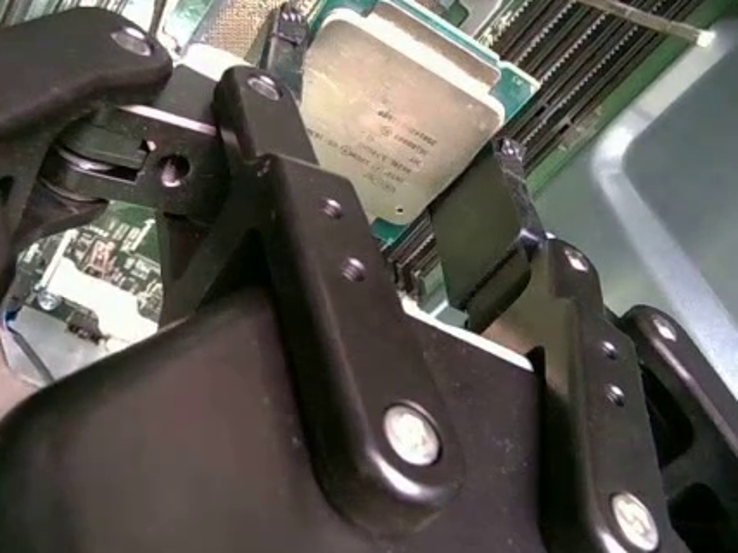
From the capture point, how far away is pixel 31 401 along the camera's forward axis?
60 mm

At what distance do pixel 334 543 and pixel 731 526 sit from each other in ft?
0.238

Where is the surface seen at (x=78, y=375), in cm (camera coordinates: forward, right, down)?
(6.3, -2.7, 0.9)

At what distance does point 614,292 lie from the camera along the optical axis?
0.599 ft

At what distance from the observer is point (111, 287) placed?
0.177 meters

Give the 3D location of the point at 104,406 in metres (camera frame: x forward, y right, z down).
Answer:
(0.060, -0.023, 0.012)

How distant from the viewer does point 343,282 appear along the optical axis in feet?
0.262

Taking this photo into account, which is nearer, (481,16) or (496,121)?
(496,121)

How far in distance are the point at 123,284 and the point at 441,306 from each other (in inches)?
4.32

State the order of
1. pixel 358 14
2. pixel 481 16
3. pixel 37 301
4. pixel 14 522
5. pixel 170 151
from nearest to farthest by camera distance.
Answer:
pixel 14 522 < pixel 170 151 < pixel 358 14 < pixel 481 16 < pixel 37 301

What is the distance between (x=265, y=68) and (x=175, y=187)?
3.3cm

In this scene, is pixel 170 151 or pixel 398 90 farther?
pixel 398 90

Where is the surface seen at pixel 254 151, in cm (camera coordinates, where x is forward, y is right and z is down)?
(9.8, -1.7, -1.8)

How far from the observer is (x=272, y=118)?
4.23 inches

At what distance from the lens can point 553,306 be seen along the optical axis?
0.372 ft

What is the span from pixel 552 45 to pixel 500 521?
149 mm

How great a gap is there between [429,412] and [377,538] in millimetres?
14

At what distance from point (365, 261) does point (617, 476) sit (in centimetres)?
3.9

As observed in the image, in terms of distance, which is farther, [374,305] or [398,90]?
[398,90]

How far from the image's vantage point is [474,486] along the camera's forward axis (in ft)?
0.254

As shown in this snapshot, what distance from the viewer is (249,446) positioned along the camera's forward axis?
0.066 meters

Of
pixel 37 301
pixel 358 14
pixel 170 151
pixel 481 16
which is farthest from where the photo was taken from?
pixel 37 301

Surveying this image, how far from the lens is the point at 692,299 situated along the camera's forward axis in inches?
6.50
